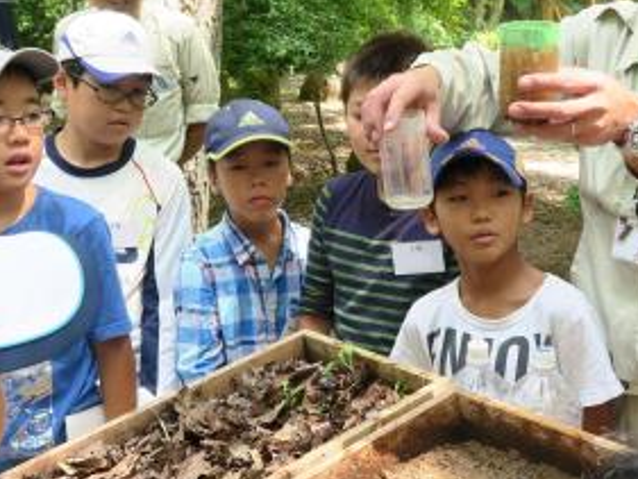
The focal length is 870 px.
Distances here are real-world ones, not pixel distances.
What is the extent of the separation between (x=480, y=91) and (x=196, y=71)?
115 inches

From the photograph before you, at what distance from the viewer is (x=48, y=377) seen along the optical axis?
2.76 m

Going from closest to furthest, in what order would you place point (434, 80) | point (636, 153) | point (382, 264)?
point (636, 153) → point (434, 80) → point (382, 264)

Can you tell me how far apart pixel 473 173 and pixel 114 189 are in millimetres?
1503

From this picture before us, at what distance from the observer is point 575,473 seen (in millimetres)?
1880

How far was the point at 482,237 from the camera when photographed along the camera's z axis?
2.52 m

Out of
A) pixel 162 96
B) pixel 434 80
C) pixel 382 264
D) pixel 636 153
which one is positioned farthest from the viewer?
pixel 162 96

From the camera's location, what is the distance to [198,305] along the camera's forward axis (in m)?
3.14

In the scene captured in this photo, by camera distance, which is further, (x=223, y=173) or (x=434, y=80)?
(x=223, y=173)

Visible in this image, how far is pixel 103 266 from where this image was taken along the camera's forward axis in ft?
9.15

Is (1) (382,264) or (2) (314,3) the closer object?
(1) (382,264)

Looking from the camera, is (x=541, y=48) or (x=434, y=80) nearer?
(x=541, y=48)

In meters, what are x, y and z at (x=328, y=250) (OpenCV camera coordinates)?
(0.04, 0.04, 3.11)

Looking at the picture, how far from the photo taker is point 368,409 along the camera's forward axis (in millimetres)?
2128

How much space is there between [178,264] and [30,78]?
964mm

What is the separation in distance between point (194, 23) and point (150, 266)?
2336 millimetres

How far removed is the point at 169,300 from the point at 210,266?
0.38 metres

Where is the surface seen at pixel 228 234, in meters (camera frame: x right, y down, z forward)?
(-0.32, -0.02, 3.24)

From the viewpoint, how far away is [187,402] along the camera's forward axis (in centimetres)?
218

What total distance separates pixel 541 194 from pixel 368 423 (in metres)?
10.6

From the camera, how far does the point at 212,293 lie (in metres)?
3.16

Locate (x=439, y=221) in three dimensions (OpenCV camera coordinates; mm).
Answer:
(367, -55, 2626)

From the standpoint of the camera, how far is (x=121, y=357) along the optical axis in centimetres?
282
